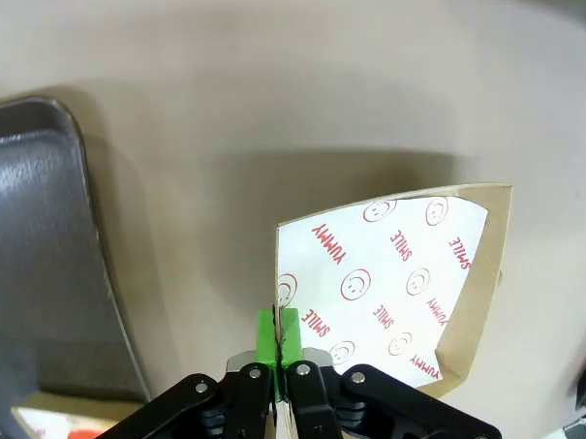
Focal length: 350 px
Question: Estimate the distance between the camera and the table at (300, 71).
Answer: 0.163 m.

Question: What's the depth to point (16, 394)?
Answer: 0.225 m.

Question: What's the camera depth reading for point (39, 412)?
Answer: 0.201 m.

